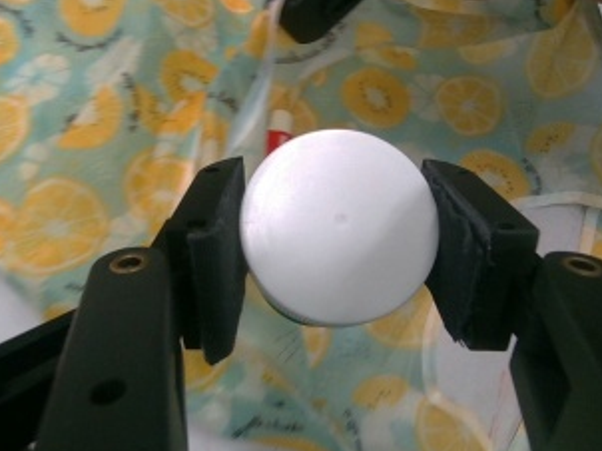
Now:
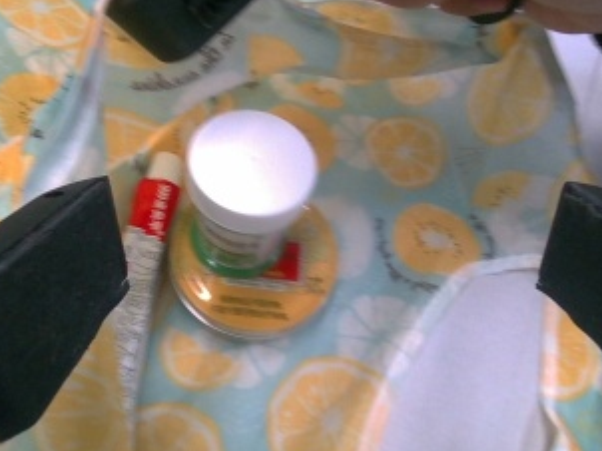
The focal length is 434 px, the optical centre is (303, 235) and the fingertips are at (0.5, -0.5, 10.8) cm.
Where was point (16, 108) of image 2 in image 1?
[172, 78]
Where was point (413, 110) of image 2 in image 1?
[477, 69]
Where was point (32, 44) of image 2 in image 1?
[178, 27]
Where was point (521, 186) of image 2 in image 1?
[567, 134]
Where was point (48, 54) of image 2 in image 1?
[189, 34]
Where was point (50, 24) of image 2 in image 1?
[187, 9]
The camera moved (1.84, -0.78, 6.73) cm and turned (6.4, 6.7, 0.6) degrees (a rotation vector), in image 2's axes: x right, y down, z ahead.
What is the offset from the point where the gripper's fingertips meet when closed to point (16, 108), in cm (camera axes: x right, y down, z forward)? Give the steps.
In image 1: (172, 78)
Lens distortion: small
Without the rotation = (172, 78) rotated by (-6.4, -6.7, -0.6) degrees = (118, 127)
Disparity in x = 118 - 16 = 102 px
Pixels from centre = 118 - 303 = -185 px
Depth = (focal length * move right - pixels from centre * move ahead) / disparity = (434 * 1.84 - (-185) * 6.73) / 102 = (798.56 - (-1245.05)) / 102 = 2043.61 / 102 = 20.0 cm
Right of the camera = (x - centre x) * depth / focal length = (16 - 303) * 20.0 / 434 = -13.2 cm
Down from the camera = (y - centre y) * depth / focal length = (108 - 235) * 20.0 / 434 = -5.9 cm
From the fingertips = (right, down, depth) - fingertips = (-13.2, -5.9, 20.0) - (0.5, -0.5, 10.8) = (-13.7, -5.4, 9.2) cm
Between the fingers? no
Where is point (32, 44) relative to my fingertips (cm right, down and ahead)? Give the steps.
In image 1: (178, 27)
Lens distortion: small
Without the rotation = (178, 27) rotated by (-6.4, -6.7, -0.6) degrees = (126, 78)
Disparity in x = 126 - 32 = 94 px
Pixels from centre = 126 - 303 = -177 px
Depth = (focal length * move right - pixels from centre * move ahead) / disparity = (434 * 1.84 - (-177) * 6.73) / 94 = (798.56 - (-1191.21)) / 94 = 1989.77 / 94 = 21.2 cm
Right of the camera = (x - centre x) * depth / focal length = (32 - 303) * 21.2 / 434 = -13.2 cm
Down from the camera = (y - centre y) * depth / focal length = (44 - 235) * 21.2 / 434 = -9.3 cm
From the fingertips = (right, down, depth) - fingertips = (-13.2, -9.3, 21.2) - (0.5, -0.5, 10.8) = (-13.7, -8.8, 10.4) cm
Between the fingers? no
